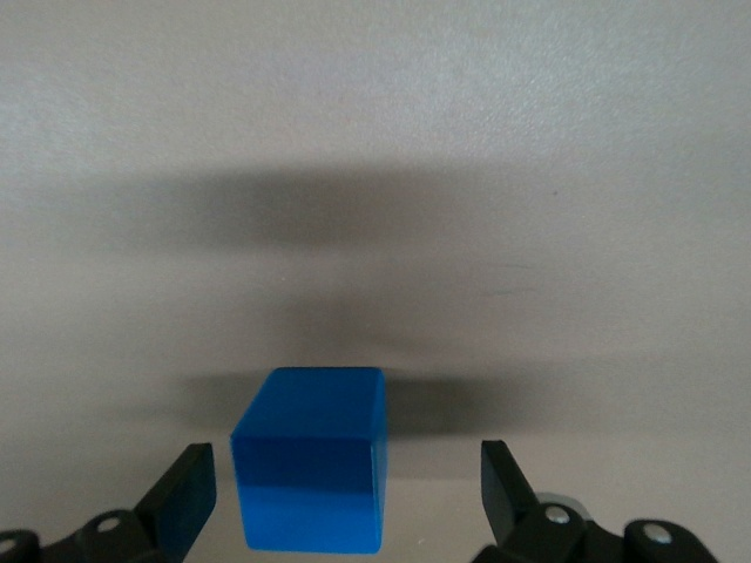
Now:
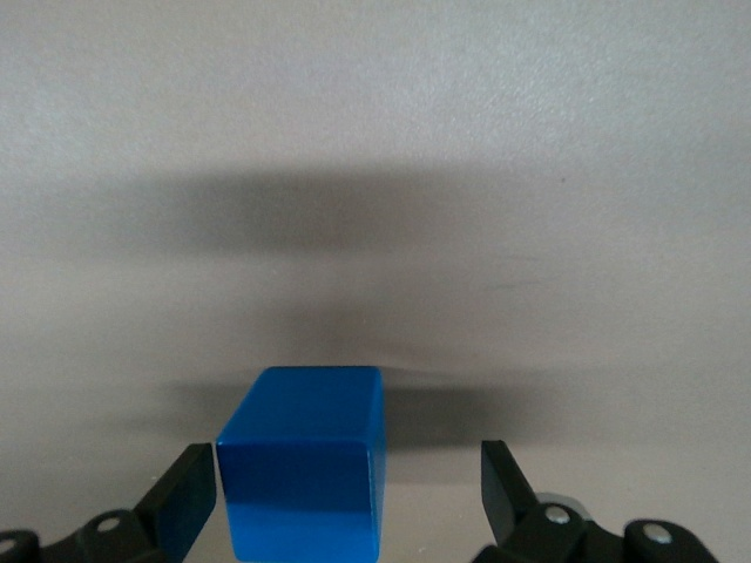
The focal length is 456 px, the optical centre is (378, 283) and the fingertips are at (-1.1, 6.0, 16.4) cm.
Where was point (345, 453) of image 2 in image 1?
[349, 449]
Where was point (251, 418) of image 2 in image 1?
[261, 411]
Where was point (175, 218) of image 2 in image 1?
[180, 217]
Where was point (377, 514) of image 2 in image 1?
[379, 507]
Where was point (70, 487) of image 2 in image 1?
[79, 478]
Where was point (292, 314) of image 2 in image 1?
[299, 313]
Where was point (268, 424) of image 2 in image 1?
[277, 417]
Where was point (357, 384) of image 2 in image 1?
[361, 384]
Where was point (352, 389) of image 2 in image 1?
[356, 389]
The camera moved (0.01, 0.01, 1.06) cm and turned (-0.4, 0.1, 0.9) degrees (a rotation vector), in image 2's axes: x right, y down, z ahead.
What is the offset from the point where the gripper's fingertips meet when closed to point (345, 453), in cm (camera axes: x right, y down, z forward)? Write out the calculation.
Match in image 1: (349, 449)
Lens distortion: small
Without the rotation = (349, 449) rotated by (0.4, -0.1, -0.9) degrees = (351, 446)
Disparity in y = 446 - 453 = -7 px, too small to triangulate
Estimated depth ≈ 13.4 cm
Right of the camera = (x - centre x) × depth / focal length = (345 - 378) × 13.4 / 456 = -1.0 cm
Down from the camera = (y - centre y) × depth / focal length = (453 - 283) × 13.4 / 456 = 5.0 cm
From the fingertips = (right, down, depth) - fingertips = (-1.0, 5.0, 13.4) - (-1.1, 6.0, 16.4) = (0.1, -1.0, -3.0) cm
Between the fingers? maybe
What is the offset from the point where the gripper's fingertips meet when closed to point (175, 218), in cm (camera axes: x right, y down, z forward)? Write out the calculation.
Match in image 1: (180, 217)
Lens distortion: small
Without the rotation = (180, 217) rotated by (0.4, -0.1, -0.9) degrees = (178, 217)
Disparity in x = 178 - 175 = 3 px, too small to triangulate
Estimated depth ≈ 16.9 cm
Right of the camera = (x - centre x) × depth / focal length = (175 - 378) × 16.9 / 456 = -7.5 cm
Down from the camera = (y - centre y) × depth / focal length = (218 - 283) × 16.9 / 456 = -2.4 cm
From the fingertips = (right, down, depth) - fingertips = (-7.5, -2.4, 16.9) - (-1.1, 6.0, 16.4) = (-6.4, -8.4, 0.5) cm
Between the fingers? no
